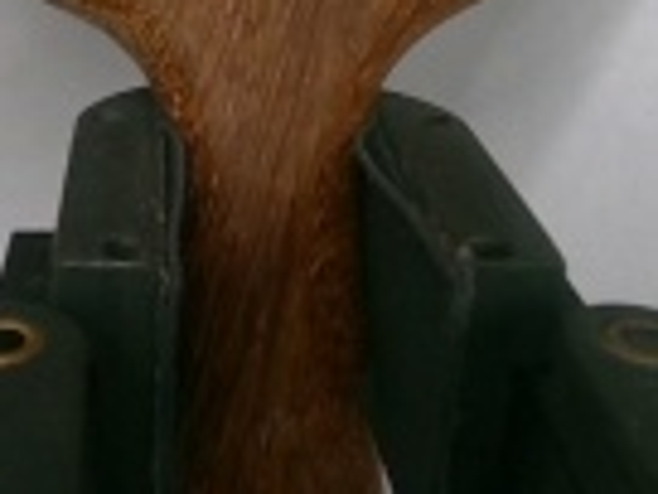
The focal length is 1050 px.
I'm trying to figure out if the surface at (74, 60) or the surface at (152, 200) is closer to the camera. Which?
Answer: The surface at (152, 200).
Who's farther from the camera here, the surface at (500, 94) or the surface at (515, 486)?
Answer: The surface at (500, 94).
camera distance: the surface at (655, 181) less than the surface at (152, 457)?
Answer: No.
I'd like the distance from the camera to the surface at (258, 31). In m, please.
Answer: 0.074 meters.
Taking depth into account, what's the distance between the surface at (515, 486) and the surface at (152, 457) in m?
Answer: 0.024 meters.
